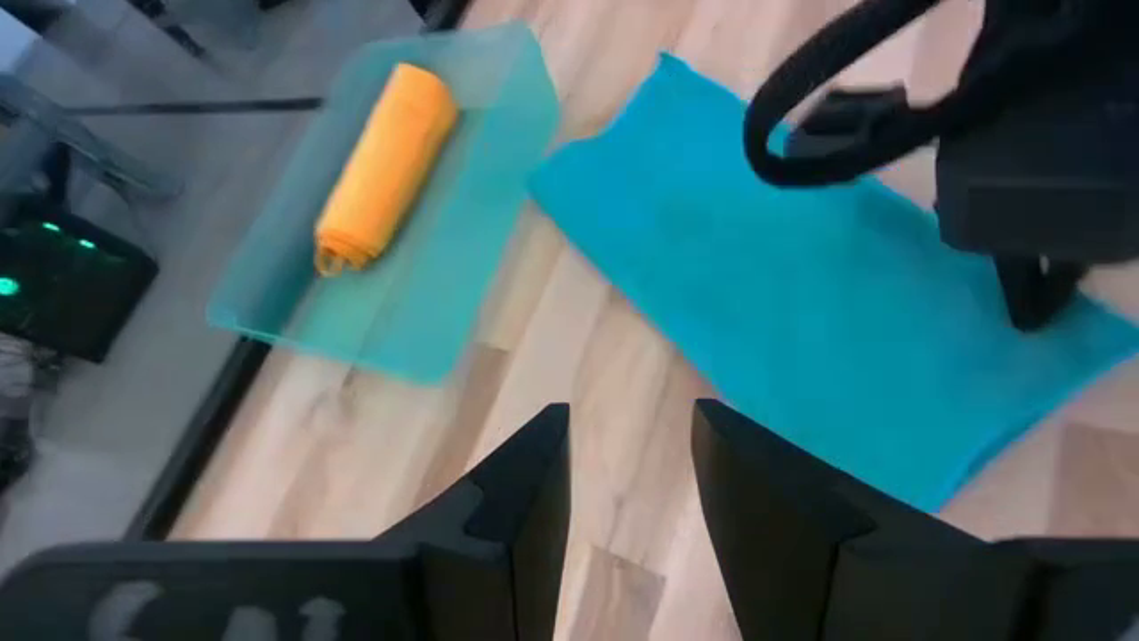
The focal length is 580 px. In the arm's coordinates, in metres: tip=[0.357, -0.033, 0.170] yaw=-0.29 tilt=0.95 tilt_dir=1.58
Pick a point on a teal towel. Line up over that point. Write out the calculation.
Teal towel: at (837, 319)
Where the gripper would land: (755, 564)
Offset right in the image ≈ 0.058 m
Offset up in the image ≈ 0.108 m
Image right, in the arm's axes = (cos(yaw), sin(yaw)) = (cos(-0.29), sin(-0.29)) = (0.958, -0.286)
Image up, in the arm's axes = (-sin(yaw), cos(yaw)) = (0.286, 0.958)
Move = offset right * image right + offset up * image up = 0.058 * (0.958, -0.286) + 0.108 * (0.286, 0.958) = (0.086, 0.087) m
New position = tip + move = (0.357, -0.033) + (0.086, 0.087) = (0.443, 0.054) m
Distance to move = sqrt(0.086^2 + 0.087^2) = 0.122 m
Lined up already (within 0.02 m)? 0.122 >= 0.02, so no
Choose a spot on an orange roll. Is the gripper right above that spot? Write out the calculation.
Orange roll: at (413, 116)
Where the gripper would land: (755, 564)
Offset right in the image ≈ -0.201 m
Offset up in the image ≈ 0.335 m
Image right, in the arm's axes = (cos(yaw), sin(yaw)) = (cos(-0.29), sin(-0.29)) = (0.958, -0.286)
Image up, in the arm's axes = (-sin(yaw), cos(yaw)) = (0.286, 0.958)
Move = offset right * image right + offset up * image up = -0.201 * (0.958, -0.286) + 0.335 * (0.286, 0.958) = (-0.097, 0.378) m
New position = tip + move = (0.357, -0.033) + (-0.097, 0.378) = (0.260, 0.345) m
Distance to move = sqrt((-0.097)^2 + 0.378^2) = 0.390 m
Lined up (within 0.02 m)? 0.390 >= 0.02, so no
